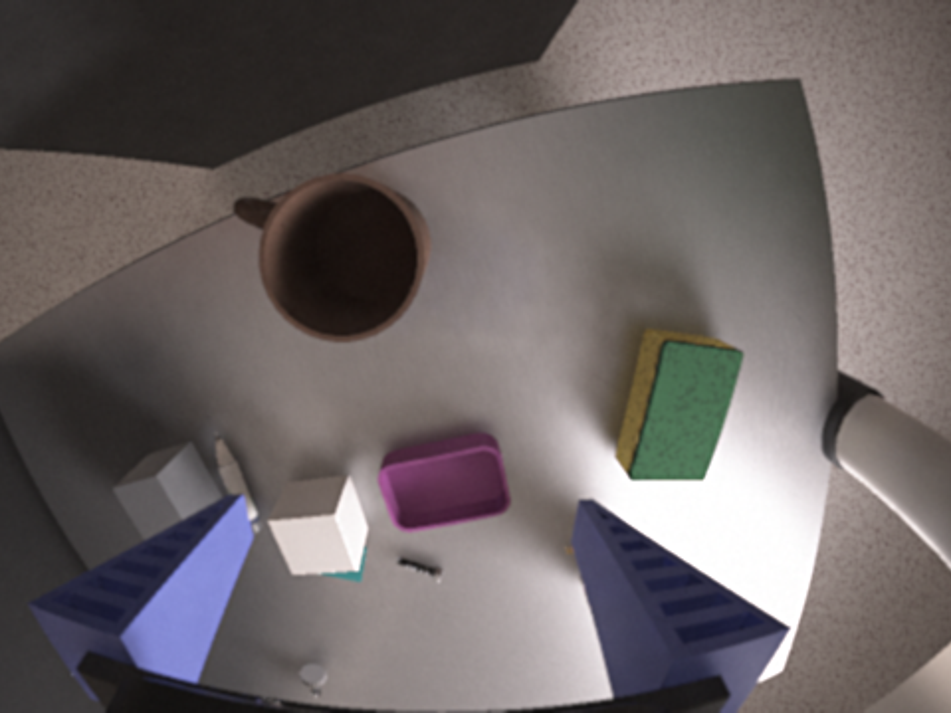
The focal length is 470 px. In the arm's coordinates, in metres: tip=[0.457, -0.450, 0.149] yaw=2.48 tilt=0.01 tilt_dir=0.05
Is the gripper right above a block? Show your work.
Block: at (167, 490)
Going straight down, the gripper lands at: (430, 330)
Error right in the picture ~ -0.202 m
Error up in the picture ~ -0.110 m
Picture right, in the arm's axes = (cos(yaw), sin(yaw)) = (cos(2.48), sin(2.48)) = (-0.789, 0.614)
Picture up, in the arm's axes = (-sin(yaw), cos(yaw)) = (-0.614, -0.789)
Move = error right * picture right + error up * picture up = -0.202 * (-0.789, 0.614) + (-0.110) * (-0.614, -0.789) = (0.227, -0.037) m
Target = tip + move = (0.457, -0.450) + (0.227, -0.037) = (0.684, -0.487) m
Distance to move = sqrt(0.227**2 + (-0.037)**2) = 0.230 m
Lined up (within 0.02 m)? 0.230 >= 0.02, so no
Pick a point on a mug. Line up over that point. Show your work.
Mug: at (339, 254)
Going straight down, the gripper lands at: (430, 330)
Error right in the picture ~ -0.062 m
Error up in the picture ~ 0.055 m
Picture right, in the arm's axes = (cos(yaw), sin(yaw)) = (cos(2.48), sin(2.48)) = (-0.789, 0.614)
Picture up, in the arm's axes = (-sin(yaw), cos(yaw)) = (-0.614, -0.789)
Move = error right * picture right + error up * picture up = -0.062 * (-0.789, 0.614) + 0.055 * (-0.614, -0.789) = (0.015, -0.081) m
Target = tip + move = (0.457, -0.450) + (0.015, -0.081) = (0.472, -0.531) m
Distance to move = sqrt(0.015**2 + (-0.081)**2) = 0.082 m
Lined up to begin with (within 0.02 m)? 0.082 >= 0.02, so no
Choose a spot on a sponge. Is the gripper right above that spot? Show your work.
Sponge: at (676, 407)
Going straight down, the gripper lands at: (430, 330)
Error right in the picture ~ 0.178 m
Error up in the picture ~ -0.044 m
Picture right, in the arm's axes = (cos(yaw), sin(yaw)) = (cos(2.48), sin(2.48)) = (-0.789, 0.614)
Picture up, in the arm's axes = (-sin(yaw), cos(yaw)) = (-0.614, -0.789)
Move = error right * picture right + error up * picture up = 0.178 * (-0.789, 0.614) + (-0.044) * (-0.614, -0.789) = (-0.113, 0.144) m
Target = tip + move = (0.457, -0.450) + (-0.113, 0.144) = (0.344, -0.306) m
Distance to move = sqrt((-0.113)**2 + 0.144**2) = 0.183 m
Lined up (within 0.02 m)? 0.183 >= 0.02, so no
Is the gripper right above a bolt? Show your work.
Bolt: at (421, 567)
Going straight down, the gripper lands at: (430, 330)
Error right in the picture ~ -0.009 m
Error up in the picture ~ -0.211 m
Picture right, in the arm's axes = (cos(yaw), sin(yaw)) = (cos(2.48), sin(2.48)) = (-0.789, 0.614)
Picture up, in the arm's axes = (-sin(yaw), cos(yaw)) = (-0.614, -0.789)
Move = error right * picture right + error up * picture up = -0.009 * (-0.789, 0.614) + (-0.211) * (-0.614, -0.789) = (0.137, 0.161) m
Target = tip + move = (0.457, -0.450) + (0.137, 0.161) = (0.594, -0.289) m
Distance to move = sqrt(0.137**2 + 0.161**2) = 0.211 m
Lined up (within 0.02 m)? 0.211 >= 0.02, so no
